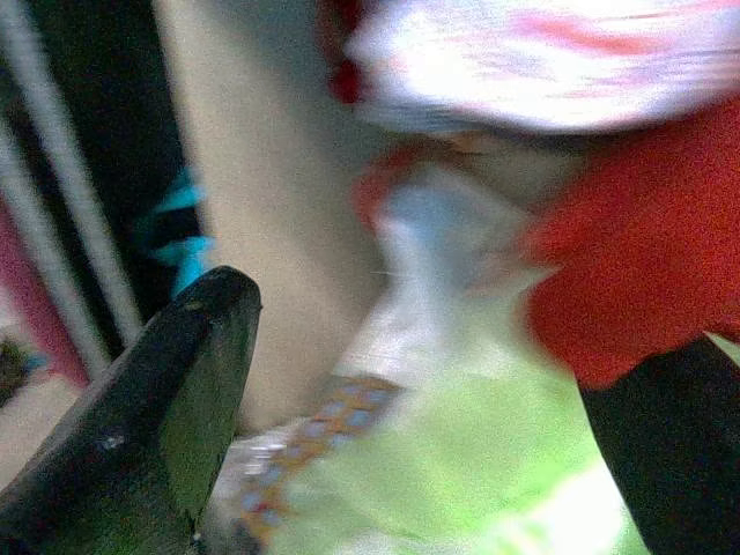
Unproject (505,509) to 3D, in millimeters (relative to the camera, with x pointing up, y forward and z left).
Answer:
(-128, 255, -74)

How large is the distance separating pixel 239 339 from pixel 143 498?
0.111 feet

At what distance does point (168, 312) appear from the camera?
0.073 meters

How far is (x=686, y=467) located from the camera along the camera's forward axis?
0.064 metres

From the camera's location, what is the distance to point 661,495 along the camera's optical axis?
0.070 meters

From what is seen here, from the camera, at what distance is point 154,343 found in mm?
67

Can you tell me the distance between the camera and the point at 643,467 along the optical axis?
7.3 centimetres

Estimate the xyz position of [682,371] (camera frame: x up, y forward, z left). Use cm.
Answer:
(-1.4, 6.6, -4.4)

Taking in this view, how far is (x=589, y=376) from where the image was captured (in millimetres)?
77

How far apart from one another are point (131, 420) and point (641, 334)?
0.067 metres

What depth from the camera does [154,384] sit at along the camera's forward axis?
0.199ft

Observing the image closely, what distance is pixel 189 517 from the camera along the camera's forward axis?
6.9cm

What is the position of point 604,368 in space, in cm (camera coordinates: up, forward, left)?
(-1.5, 7.4, -3.7)

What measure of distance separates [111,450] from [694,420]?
0.073 metres

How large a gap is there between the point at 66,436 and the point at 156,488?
0.013 meters

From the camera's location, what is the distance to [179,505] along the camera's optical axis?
66 millimetres
